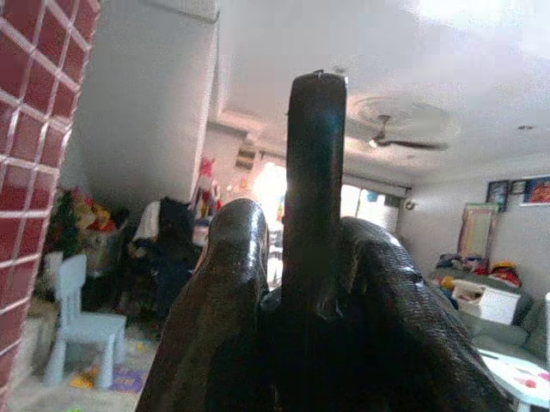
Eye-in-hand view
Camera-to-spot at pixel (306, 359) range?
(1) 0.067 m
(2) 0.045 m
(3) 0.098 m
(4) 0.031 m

(1)

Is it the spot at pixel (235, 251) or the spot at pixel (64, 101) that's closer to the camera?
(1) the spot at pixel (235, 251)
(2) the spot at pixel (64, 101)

(1)

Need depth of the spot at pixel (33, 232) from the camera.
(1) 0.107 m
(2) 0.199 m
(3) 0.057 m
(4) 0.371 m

(4)

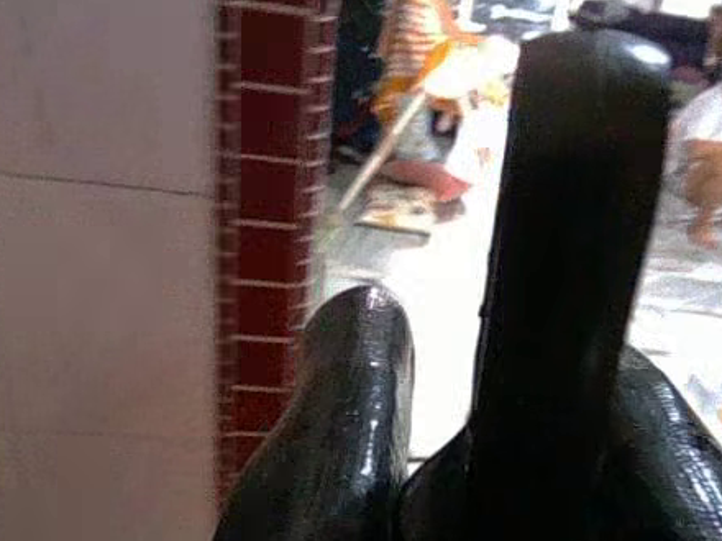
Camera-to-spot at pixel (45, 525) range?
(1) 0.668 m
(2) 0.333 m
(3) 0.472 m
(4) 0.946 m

(1)

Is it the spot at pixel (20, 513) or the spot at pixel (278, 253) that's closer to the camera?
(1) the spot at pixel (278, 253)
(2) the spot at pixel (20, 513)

(1)

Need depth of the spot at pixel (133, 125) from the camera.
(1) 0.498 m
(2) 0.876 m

(1)

